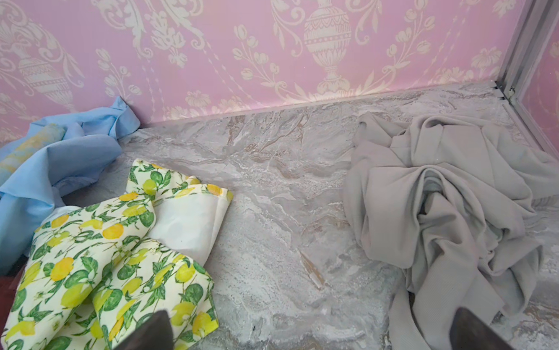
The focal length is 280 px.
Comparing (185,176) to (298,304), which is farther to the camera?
(185,176)

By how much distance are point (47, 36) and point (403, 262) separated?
660 mm

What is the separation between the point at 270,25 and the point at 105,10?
26.8 cm

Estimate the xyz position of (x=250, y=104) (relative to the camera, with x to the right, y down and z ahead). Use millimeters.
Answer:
(-55, -136, 590)

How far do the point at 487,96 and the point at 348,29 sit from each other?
0.26m

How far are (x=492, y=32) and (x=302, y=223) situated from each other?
0.43 metres

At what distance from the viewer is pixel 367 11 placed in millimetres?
432

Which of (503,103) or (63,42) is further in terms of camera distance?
(63,42)

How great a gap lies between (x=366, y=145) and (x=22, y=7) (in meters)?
0.59

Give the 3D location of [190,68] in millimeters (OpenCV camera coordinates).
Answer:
(-163, -187, 544)

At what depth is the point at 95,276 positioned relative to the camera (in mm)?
316

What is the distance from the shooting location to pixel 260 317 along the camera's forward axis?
0.33 m

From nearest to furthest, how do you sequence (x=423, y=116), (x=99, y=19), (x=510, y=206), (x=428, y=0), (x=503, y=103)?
(x=510, y=206) → (x=423, y=116) → (x=428, y=0) → (x=503, y=103) → (x=99, y=19)

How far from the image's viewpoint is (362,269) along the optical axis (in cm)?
33.1

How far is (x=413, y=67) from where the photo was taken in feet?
1.61

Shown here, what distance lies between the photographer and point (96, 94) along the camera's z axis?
2.015 feet

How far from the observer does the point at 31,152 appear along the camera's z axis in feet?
1.59

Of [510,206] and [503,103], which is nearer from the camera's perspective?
[510,206]

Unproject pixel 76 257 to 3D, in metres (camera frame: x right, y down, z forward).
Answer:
(-0.213, 0.082, 0.329)

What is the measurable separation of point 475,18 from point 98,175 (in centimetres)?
69.2

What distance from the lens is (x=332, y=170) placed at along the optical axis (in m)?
0.43

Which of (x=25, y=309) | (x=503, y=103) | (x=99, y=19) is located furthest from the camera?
(x=99, y=19)

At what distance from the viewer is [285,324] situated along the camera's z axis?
31.8 cm
